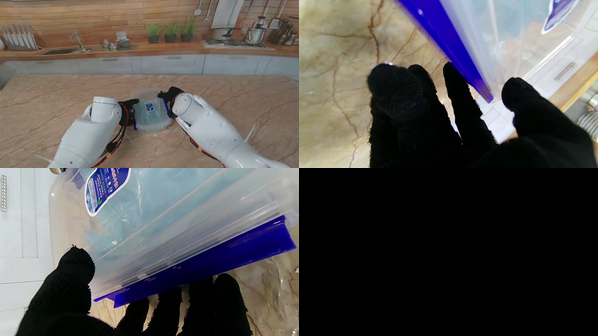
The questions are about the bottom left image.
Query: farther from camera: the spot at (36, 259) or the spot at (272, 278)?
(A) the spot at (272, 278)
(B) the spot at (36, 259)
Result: B
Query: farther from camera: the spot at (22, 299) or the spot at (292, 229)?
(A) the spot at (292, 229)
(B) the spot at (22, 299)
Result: B
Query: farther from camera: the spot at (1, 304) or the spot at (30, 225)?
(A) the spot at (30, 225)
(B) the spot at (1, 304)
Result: A
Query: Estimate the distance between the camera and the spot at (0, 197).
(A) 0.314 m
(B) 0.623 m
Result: A
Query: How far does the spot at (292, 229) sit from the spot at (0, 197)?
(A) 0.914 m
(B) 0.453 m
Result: B
